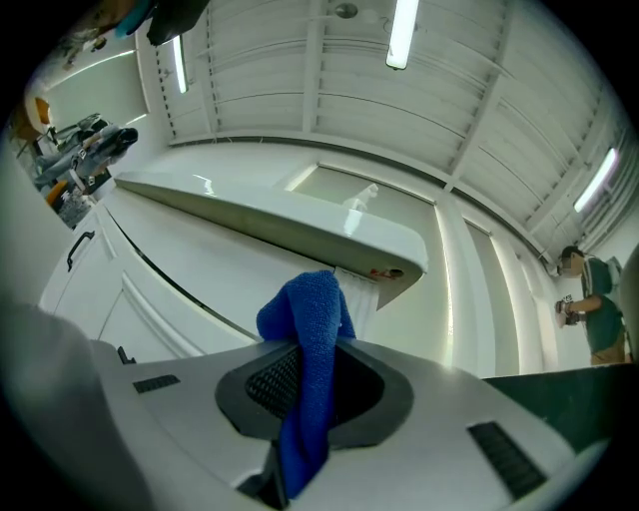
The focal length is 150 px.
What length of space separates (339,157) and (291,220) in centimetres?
198.7

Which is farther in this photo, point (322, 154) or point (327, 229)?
point (322, 154)

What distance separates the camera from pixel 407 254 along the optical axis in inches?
4.82

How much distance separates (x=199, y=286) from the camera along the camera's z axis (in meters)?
0.130

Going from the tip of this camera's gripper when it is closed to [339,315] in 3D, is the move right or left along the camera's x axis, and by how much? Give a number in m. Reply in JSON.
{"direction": "right", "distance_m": 0.020}

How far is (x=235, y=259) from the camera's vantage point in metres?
0.153

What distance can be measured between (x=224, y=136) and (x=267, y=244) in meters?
3.121

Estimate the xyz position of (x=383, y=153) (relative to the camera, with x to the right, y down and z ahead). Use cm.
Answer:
(77.4, -128.8, 149.1)

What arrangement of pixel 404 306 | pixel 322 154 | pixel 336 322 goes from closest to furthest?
1. pixel 336 322
2. pixel 404 306
3. pixel 322 154

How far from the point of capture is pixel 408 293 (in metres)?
0.865

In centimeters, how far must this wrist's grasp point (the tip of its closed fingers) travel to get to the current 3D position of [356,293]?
6.0

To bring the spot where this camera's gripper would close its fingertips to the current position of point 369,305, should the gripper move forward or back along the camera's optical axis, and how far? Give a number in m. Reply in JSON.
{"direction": "forward", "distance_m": 0.030}

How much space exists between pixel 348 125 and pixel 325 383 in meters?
2.232

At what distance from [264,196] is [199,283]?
0.117 metres

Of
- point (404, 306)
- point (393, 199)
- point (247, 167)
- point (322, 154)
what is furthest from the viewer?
point (322, 154)

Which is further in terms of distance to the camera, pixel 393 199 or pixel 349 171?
pixel 349 171

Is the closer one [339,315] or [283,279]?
[339,315]

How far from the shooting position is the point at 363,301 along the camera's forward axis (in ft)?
0.453

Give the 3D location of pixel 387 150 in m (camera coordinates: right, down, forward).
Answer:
(0.810, -1.305, 1.447)

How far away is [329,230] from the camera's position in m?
0.129

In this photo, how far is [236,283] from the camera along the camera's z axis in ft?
0.452

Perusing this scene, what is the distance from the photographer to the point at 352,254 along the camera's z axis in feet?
0.452

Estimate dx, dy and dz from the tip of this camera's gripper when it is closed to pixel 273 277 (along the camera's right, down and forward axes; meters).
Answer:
(-0.039, -0.036, 0.039)

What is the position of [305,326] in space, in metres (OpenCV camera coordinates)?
(-0.009, 0.041, 0.089)

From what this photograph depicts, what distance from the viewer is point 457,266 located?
93.0 centimetres

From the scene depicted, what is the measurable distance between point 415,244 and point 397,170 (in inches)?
78.49

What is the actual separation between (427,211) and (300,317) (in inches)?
76.58
